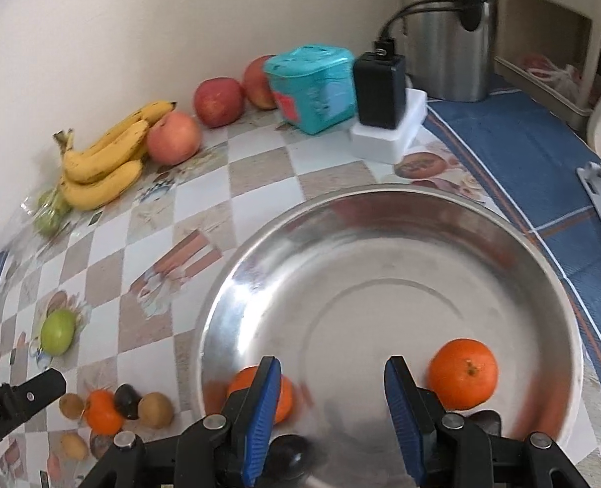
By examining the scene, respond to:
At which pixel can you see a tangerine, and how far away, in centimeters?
[465, 373], 12.4 centimeters

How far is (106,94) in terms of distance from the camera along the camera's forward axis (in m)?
0.382

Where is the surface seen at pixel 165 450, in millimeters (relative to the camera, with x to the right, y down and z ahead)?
(-40, 56, 65)

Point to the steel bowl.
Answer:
(381, 222)

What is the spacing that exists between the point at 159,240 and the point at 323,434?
23.5cm

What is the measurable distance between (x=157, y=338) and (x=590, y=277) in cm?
35.5

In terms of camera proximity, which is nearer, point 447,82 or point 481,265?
point 481,265

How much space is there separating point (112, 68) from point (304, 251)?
17.50 inches

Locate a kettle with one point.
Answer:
(446, 19)

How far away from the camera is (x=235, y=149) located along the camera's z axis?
34.7 cm

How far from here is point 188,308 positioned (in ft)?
0.753

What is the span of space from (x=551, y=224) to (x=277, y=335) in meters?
0.241

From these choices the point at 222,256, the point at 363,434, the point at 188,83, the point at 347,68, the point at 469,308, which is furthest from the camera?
the point at 188,83

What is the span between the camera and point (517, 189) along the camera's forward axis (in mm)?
223

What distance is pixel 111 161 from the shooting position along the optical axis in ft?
1.121

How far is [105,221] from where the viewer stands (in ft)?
1.114

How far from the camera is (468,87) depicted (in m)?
0.315

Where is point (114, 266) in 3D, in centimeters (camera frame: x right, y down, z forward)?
(-20.2, 1.7, 28.6)

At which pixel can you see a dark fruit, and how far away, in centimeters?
(290, 454), 12.9 centimeters

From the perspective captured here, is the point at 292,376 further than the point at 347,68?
No

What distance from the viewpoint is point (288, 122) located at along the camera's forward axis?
358 millimetres
